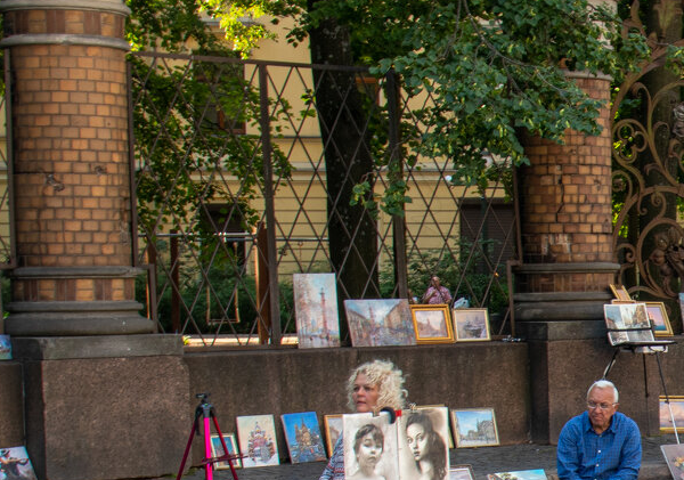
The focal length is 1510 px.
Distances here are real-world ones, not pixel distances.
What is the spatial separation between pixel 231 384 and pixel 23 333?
187 cm

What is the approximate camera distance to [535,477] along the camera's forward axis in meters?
11.6

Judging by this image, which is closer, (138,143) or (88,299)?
(88,299)

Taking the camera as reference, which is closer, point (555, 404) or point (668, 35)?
point (555, 404)

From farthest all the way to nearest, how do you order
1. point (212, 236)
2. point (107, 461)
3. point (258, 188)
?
point (258, 188) → point (212, 236) → point (107, 461)

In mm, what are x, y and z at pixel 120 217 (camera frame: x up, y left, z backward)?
(176, 1716, -11918)

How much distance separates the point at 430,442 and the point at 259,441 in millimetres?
5149

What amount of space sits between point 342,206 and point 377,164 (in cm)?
55

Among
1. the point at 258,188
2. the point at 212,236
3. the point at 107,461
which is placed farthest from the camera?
the point at 258,188

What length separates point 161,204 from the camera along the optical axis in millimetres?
14490

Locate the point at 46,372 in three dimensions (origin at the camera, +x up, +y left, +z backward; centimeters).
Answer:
(-97, 215, -1123)

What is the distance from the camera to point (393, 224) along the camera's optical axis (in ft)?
45.4

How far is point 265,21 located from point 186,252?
1408cm

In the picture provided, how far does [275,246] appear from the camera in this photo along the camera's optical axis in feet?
43.0

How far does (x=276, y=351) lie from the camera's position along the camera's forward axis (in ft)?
42.1

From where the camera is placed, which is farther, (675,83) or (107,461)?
(675,83)

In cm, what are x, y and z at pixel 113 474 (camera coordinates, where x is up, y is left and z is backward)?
(-175, 170, -1143)

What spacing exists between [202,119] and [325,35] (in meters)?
3.70

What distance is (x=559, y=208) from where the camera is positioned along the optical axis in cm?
1413

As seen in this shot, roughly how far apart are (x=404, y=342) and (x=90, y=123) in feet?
11.5

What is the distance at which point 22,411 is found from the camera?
451 inches

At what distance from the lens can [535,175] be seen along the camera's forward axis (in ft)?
46.4

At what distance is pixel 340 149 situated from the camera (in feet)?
49.0
